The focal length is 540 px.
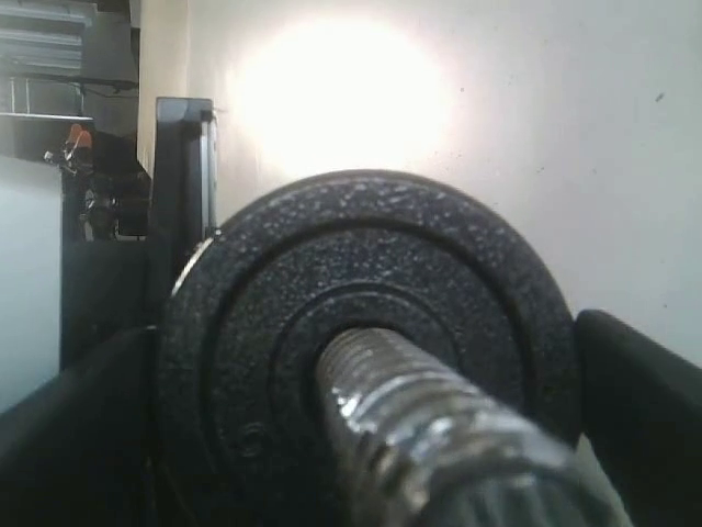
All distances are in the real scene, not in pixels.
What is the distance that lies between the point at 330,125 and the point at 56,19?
4.13m

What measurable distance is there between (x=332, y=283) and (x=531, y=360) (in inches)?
1.48

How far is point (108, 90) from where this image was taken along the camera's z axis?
344.6 centimetres

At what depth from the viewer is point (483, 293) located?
95mm

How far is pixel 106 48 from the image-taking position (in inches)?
142.38

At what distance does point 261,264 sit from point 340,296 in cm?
1.5

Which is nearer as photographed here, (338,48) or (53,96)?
(338,48)

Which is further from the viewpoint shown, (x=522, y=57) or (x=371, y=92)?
(x=371, y=92)

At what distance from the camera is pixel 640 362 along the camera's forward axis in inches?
3.22

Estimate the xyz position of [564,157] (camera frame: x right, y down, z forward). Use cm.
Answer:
(8.1, -3.1, 20.5)

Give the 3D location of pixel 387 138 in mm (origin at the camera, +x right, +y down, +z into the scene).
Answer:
(23, -61, 325)

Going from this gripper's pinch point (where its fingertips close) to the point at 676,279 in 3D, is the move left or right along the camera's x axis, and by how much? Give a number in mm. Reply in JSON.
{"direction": "right", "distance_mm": 99}

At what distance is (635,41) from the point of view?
0.590ft

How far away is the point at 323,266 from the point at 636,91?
14.1 centimetres

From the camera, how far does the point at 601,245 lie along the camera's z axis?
0.618ft

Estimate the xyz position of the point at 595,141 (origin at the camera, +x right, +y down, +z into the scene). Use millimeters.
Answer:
(87, -35, 193)

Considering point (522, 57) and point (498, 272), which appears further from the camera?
point (522, 57)

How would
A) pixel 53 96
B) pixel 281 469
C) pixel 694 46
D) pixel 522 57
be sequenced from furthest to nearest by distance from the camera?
pixel 53 96, pixel 522 57, pixel 694 46, pixel 281 469

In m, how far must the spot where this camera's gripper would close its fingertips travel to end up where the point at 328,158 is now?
0.30

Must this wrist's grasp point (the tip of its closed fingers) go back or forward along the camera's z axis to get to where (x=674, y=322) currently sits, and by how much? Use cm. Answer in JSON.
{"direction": "forward", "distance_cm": 4.5}

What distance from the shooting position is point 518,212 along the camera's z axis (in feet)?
0.73

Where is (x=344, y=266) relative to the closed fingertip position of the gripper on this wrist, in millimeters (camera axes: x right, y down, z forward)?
(0, -27, -27)

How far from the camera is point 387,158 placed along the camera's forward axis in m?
0.32

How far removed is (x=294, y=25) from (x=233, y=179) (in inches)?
9.13

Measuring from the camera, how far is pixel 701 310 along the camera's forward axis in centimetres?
15.9

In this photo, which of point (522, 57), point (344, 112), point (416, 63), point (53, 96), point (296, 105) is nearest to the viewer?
point (522, 57)

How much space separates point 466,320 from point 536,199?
13.5cm
